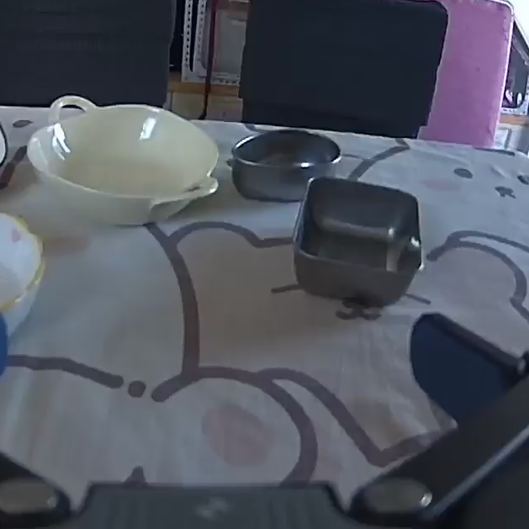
Q: which is narrower irl: the small round steel bowl near <285, 163> or the cream two-handled bowl near <124, 159>?
A: the small round steel bowl
Q: When the small round steel bowl near <285, 163> is moved to the cream two-handled bowl near <124, 159>, does it go right or left in the photo?
A: left
